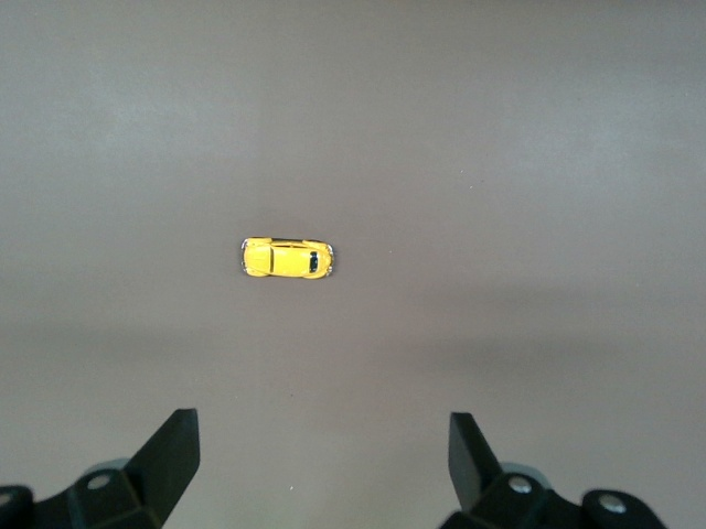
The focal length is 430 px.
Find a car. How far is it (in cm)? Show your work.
Pixel: (285, 258)
Endpoints: (241, 256), (334, 259)
Size in pixels = √((334 − 241)² + (259 − 256)²) = 93 px
Physical size ≈ 11.2 cm
Depth = focal length × physical size / size in pixels = 430 × 11.2 / 93 = 51.8 cm
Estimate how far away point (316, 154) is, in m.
0.519
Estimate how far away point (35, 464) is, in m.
0.575
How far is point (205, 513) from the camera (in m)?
0.596
